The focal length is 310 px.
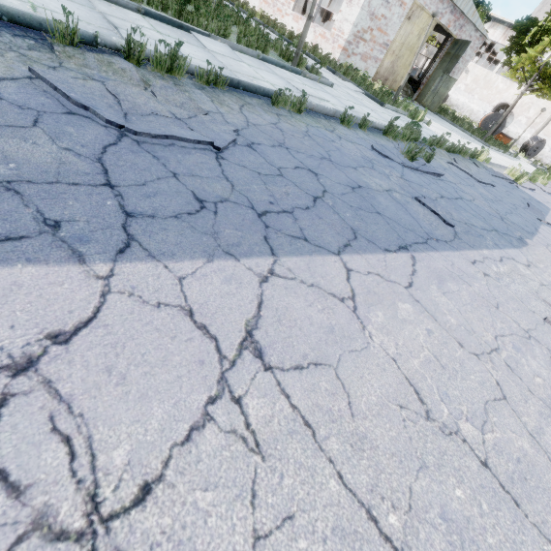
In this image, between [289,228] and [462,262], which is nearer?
[289,228]

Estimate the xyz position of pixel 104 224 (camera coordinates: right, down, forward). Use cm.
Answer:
(-100, -30, 181)

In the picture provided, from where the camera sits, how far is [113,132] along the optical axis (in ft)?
8.50

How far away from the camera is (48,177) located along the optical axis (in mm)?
1899

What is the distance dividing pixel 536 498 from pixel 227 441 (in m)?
1.74

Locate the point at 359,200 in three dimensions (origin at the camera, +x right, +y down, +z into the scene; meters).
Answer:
(1.02, -0.90, 3.77)

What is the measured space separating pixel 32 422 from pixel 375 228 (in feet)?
10.4

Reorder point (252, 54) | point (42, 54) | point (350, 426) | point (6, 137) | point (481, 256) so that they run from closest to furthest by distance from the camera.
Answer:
point (350, 426) < point (6, 137) < point (42, 54) < point (481, 256) < point (252, 54)

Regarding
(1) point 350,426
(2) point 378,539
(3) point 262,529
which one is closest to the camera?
(3) point 262,529

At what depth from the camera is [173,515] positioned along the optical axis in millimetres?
1007

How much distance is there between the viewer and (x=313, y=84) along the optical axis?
29.2ft

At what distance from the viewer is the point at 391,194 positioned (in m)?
4.49

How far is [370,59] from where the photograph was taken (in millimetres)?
17631

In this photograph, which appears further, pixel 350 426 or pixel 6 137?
pixel 6 137

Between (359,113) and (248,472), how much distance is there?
936 centimetres

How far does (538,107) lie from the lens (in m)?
35.7

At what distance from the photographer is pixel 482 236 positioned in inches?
190

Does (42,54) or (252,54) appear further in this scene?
(252,54)

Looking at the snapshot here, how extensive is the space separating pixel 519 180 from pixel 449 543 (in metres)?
14.6

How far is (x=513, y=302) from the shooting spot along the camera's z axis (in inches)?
136

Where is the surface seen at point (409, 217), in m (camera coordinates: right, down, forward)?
(1.75, -0.76, 4.07)

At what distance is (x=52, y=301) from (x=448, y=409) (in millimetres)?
2195

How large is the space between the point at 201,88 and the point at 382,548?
5.12m
